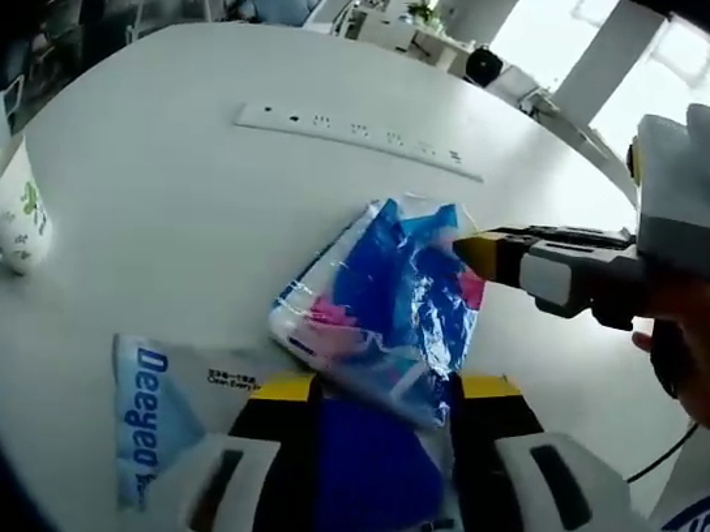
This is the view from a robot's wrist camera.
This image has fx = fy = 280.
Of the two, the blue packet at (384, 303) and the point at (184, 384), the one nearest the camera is the point at (184, 384).
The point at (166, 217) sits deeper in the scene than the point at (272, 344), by three centimetres.
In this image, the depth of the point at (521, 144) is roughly forty-eight centimetres.
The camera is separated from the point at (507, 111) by sixty-four centimetres.
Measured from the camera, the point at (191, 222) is sixteen centimetres away.
